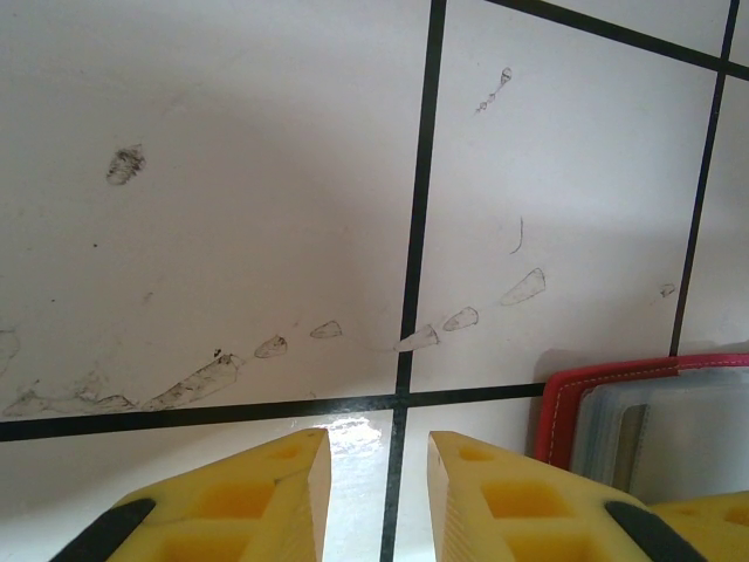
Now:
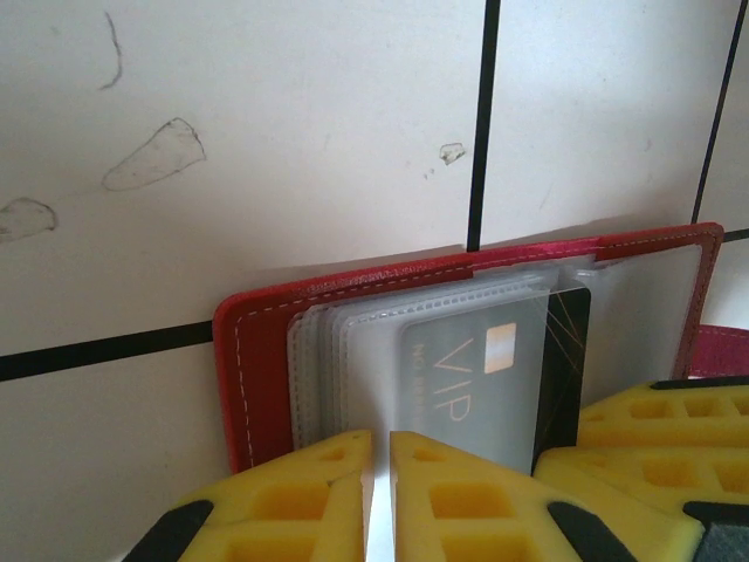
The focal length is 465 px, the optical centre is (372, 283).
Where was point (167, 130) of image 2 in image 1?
[532, 274]
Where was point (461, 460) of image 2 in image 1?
on the gripper
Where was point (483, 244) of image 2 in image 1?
[681, 351]
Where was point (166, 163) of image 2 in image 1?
[528, 292]
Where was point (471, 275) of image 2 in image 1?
[676, 373]
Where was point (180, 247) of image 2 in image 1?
[525, 340]
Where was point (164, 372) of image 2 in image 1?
[502, 416]
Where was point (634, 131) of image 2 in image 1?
out of view
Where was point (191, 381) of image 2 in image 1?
[513, 423]
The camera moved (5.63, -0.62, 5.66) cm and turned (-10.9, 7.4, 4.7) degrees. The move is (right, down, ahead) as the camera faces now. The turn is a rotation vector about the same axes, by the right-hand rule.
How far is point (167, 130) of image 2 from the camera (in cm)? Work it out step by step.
In image 1: (532, 274)
Lens distortion: small
With the camera's turn undone = (532, 274) rotated by (10.9, -7.4, -4.7) degrees = (465, 175)
Parallax in x = 465 - 167 = 298 px
Pixels from centre = 465 - 372 = 93 px
Depth = (focal length · move right - pixels from centre · move ahead) / parallax = (465 · 5.63 - 93 · 5.66) / 298 = (2617.95 - 526.38) / 298 = 2091.57 / 298 = 7.0 cm
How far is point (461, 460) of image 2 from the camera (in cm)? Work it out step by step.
In image 1: it moves with the camera, so can't triangulate
Depth ≈ 7.5 cm
